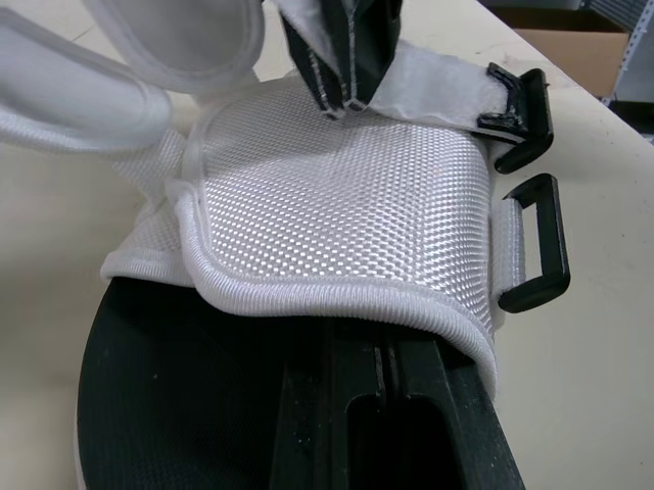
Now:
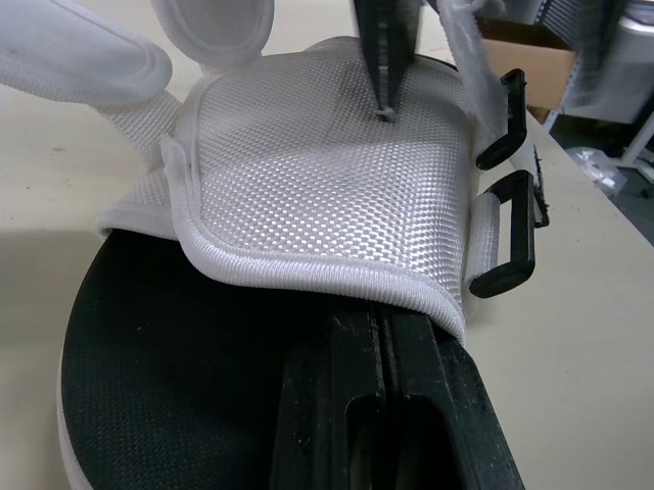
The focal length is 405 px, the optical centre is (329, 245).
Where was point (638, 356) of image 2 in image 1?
out of view
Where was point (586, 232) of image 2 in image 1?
out of view
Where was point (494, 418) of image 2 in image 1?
on the gripper
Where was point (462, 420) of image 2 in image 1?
on the gripper
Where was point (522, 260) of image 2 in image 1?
on the gripper
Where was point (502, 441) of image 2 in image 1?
on the gripper
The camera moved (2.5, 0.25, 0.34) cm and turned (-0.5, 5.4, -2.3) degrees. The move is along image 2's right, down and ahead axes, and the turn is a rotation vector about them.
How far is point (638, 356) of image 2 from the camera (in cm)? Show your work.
In image 1: out of view, so can't triangulate
Depth by eye: about 12.3 cm
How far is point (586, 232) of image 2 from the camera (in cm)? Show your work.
In image 1: out of view, so can't triangulate
Depth by eye: about 17.4 cm
